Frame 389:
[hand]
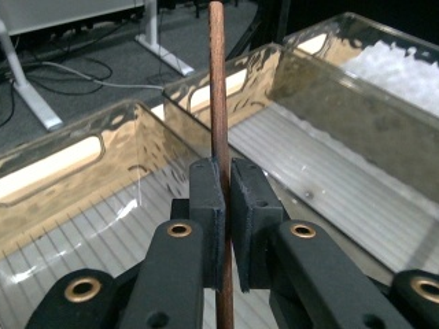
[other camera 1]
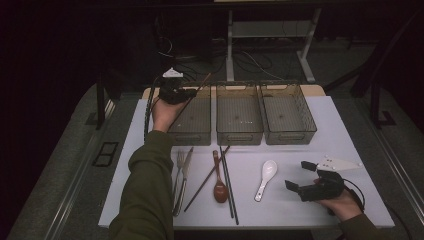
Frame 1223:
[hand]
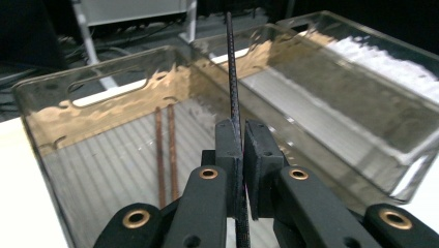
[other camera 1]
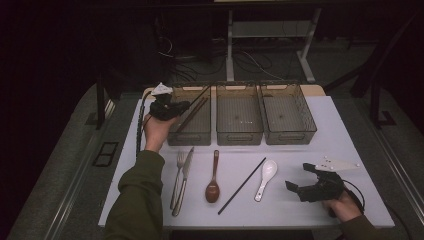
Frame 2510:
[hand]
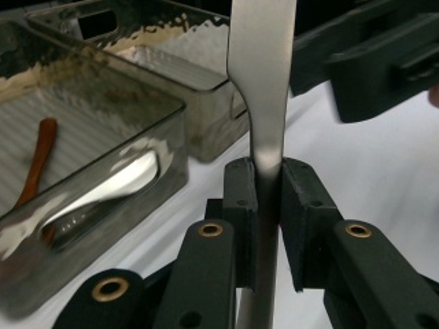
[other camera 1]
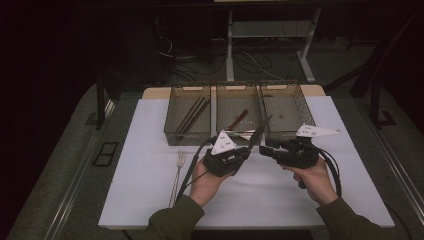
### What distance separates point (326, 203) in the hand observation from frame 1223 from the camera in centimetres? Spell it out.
six centimetres

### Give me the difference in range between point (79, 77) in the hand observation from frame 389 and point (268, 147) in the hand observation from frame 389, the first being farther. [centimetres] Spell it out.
one hundred eight centimetres

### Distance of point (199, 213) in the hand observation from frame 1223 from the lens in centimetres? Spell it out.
six centimetres

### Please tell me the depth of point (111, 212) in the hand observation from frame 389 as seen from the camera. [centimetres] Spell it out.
twenty-four centimetres

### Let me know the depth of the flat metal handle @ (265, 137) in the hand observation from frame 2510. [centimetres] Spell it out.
ten centimetres

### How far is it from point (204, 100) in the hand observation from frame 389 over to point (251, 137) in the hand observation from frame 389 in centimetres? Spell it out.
seven centimetres

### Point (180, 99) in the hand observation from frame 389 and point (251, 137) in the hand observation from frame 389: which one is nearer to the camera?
point (180, 99) in the hand observation from frame 389

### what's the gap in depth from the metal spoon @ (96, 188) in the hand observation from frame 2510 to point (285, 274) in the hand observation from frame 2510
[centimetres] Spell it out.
three centimetres

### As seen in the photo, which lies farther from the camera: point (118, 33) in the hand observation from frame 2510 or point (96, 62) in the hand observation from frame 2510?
point (118, 33) in the hand observation from frame 2510

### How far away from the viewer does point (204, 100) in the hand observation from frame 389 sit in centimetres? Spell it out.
thirty centimetres

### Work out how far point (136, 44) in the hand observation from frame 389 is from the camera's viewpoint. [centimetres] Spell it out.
one hundred sixty-seven centimetres

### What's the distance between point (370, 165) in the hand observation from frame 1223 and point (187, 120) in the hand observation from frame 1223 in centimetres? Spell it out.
twenty-three centimetres

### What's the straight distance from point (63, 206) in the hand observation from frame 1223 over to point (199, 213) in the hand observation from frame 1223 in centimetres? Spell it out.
twelve centimetres

